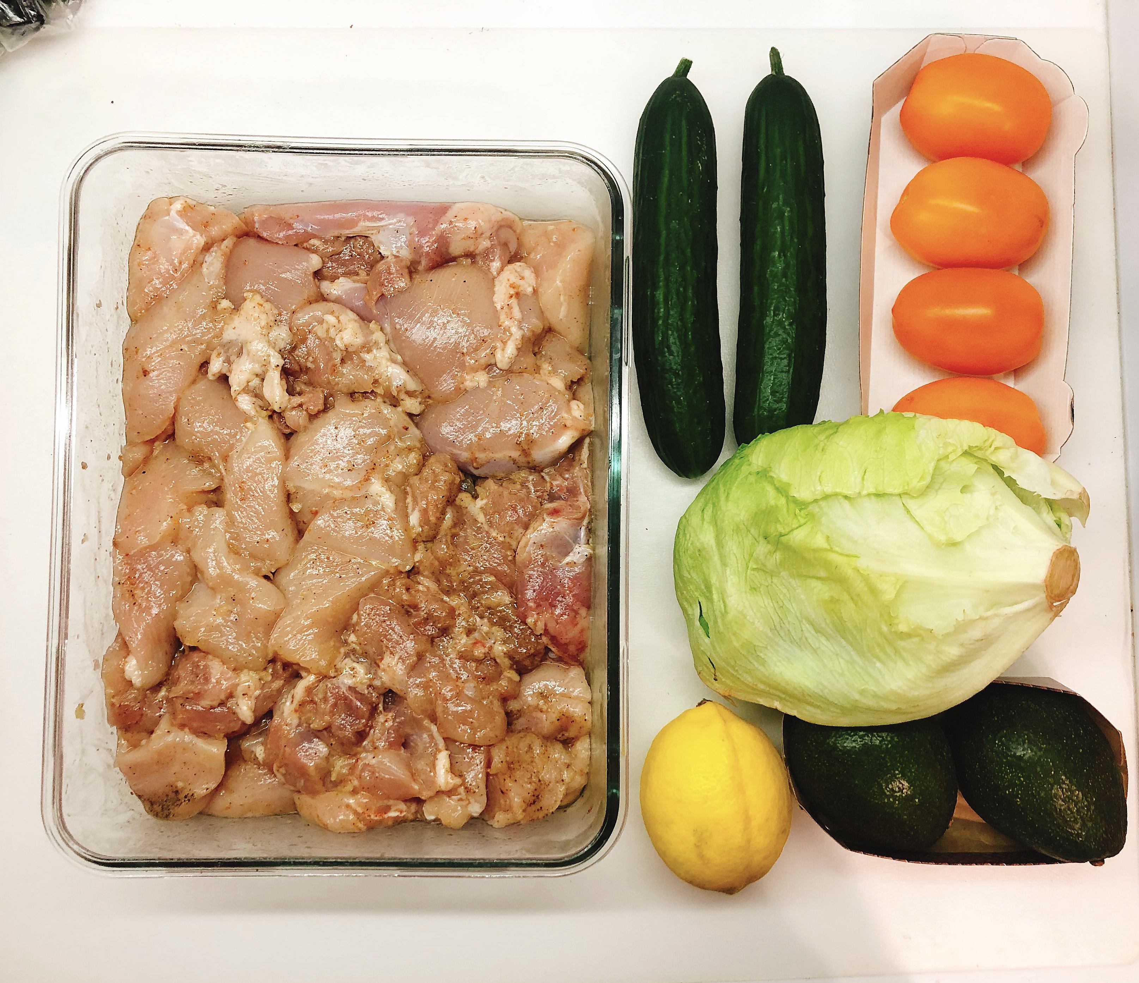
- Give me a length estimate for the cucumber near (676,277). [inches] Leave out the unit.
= 6.9
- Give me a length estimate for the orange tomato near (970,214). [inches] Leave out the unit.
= 2.6
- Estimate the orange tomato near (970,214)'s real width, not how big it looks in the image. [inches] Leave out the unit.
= 1.8
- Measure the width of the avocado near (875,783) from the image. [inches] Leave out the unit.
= 2.8
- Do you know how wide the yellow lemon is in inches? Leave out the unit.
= 2.3
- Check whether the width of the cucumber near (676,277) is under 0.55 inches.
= No.
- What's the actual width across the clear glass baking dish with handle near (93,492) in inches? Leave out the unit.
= 9.5
